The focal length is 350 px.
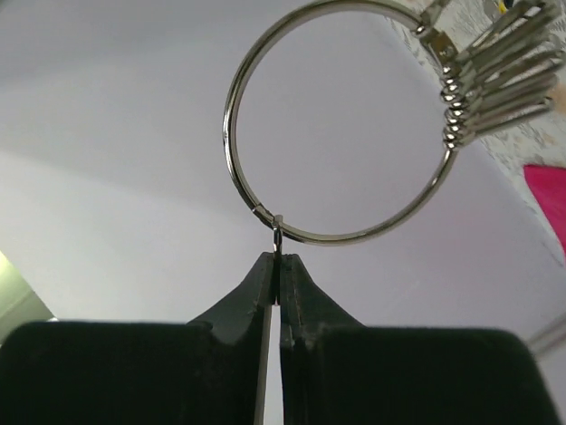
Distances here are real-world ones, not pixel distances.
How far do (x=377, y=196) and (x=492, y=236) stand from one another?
23.4cm

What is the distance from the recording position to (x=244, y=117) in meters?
0.69

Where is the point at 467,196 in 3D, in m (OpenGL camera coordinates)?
(0.352, 0.031, -0.666)

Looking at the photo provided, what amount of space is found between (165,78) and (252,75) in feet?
0.57

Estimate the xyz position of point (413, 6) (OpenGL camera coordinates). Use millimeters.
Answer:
(190, 299, -508)

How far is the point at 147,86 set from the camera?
698 mm

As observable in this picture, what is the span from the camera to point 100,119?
0.71 metres

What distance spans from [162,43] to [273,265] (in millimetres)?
704

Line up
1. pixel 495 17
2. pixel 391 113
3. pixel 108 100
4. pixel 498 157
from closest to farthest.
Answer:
pixel 495 17 < pixel 498 157 < pixel 391 113 < pixel 108 100

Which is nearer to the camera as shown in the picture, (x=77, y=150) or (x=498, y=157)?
(x=498, y=157)

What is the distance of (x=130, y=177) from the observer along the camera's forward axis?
0.72 m

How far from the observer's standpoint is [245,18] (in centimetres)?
66.9

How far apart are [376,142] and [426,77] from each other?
14.3 cm

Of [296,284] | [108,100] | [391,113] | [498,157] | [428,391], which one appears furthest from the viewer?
[108,100]

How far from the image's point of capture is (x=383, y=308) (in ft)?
2.30

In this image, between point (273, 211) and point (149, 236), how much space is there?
264mm

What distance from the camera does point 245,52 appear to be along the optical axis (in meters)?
0.68

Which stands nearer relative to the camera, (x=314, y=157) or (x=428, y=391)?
(x=428, y=391)

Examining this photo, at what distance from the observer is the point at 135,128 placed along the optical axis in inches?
27.89

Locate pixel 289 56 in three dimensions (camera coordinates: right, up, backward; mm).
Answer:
(12, 296, -669)

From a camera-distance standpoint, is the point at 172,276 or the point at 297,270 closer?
the point at 297,270

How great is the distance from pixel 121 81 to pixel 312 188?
17.22 inches

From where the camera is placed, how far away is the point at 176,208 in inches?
28.28
